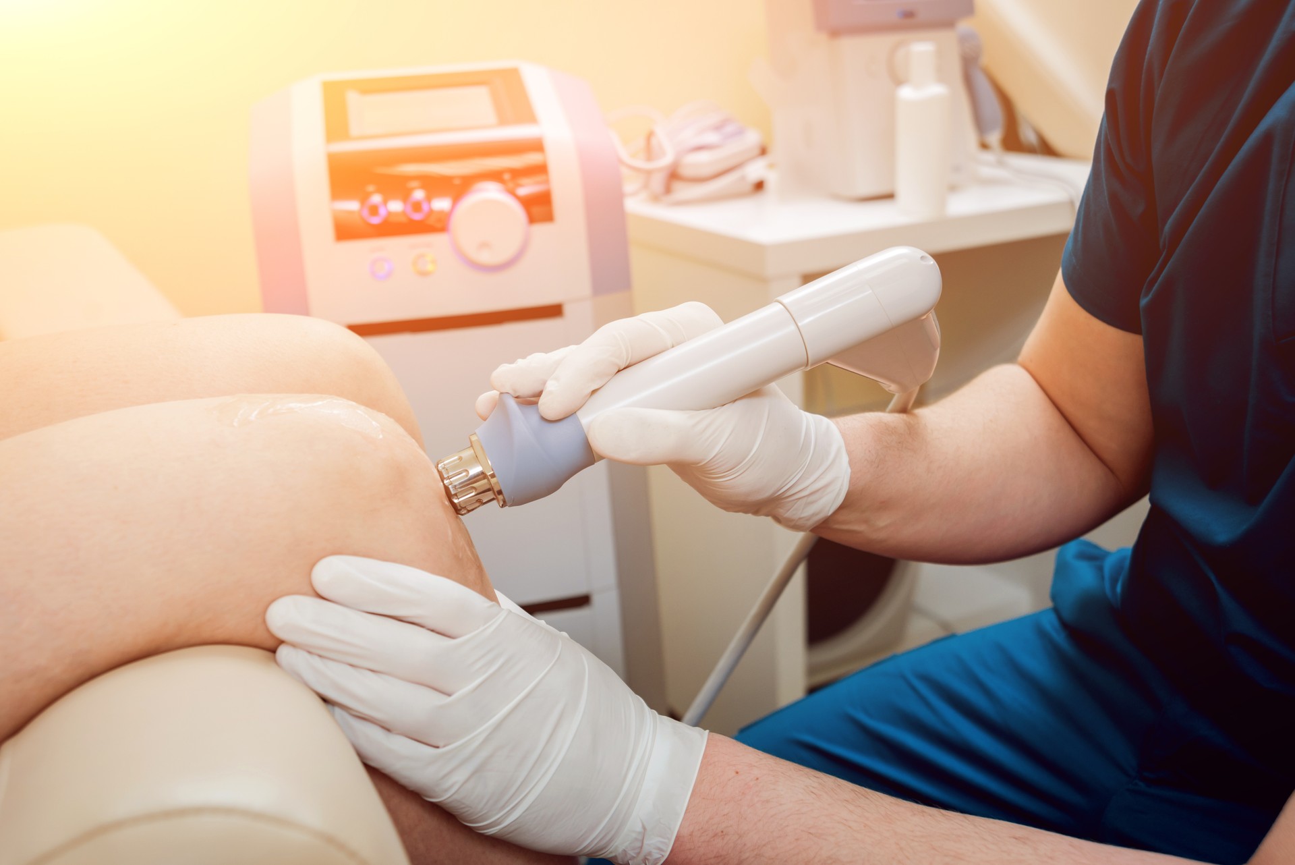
Operator: Tell me how wide the blue-grey handpiece nozzle is.
A) 0.023 meters
B) 0.047 meters
Robot: B
Operator: I'm curious how long the shockwave therapy handpiece is.
A) 0.243 meters
B) 0.125 meters
C) 0.064 meters
Robot: A
Operator: Where along the depth axis is the blue-grey handpiece nozzle, counting from the camera?
A) 0.255 meters
B) 0.520 meters
C) 1.063 meters
Robot: B
